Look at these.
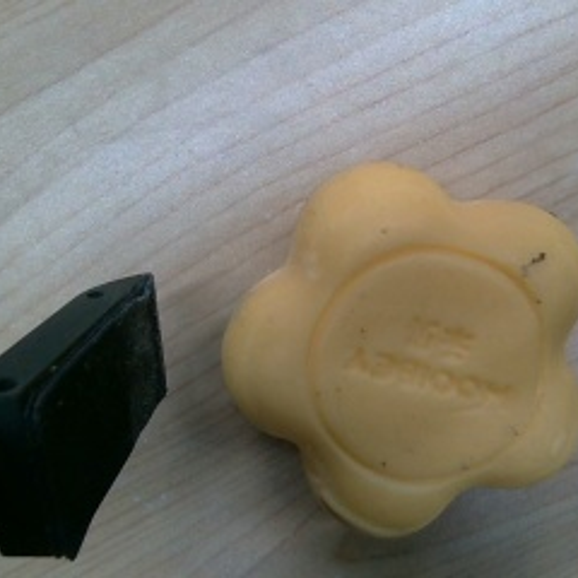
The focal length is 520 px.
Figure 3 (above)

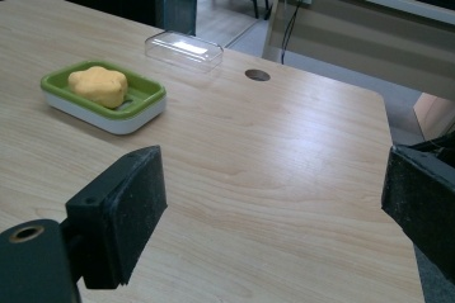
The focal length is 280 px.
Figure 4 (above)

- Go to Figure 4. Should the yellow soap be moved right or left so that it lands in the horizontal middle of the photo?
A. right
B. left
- A
